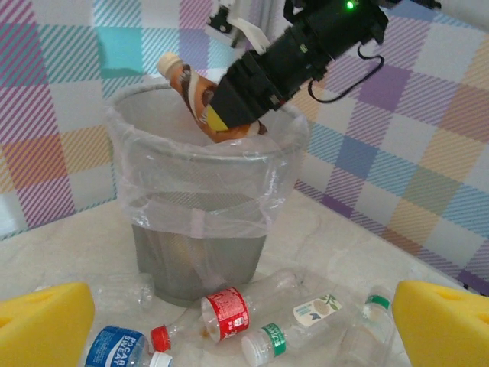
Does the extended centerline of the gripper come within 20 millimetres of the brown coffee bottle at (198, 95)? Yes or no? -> no
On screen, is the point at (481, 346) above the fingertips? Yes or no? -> no
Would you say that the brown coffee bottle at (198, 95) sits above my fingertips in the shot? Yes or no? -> yes
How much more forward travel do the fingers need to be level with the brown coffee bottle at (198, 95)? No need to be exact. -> 307 millimetres
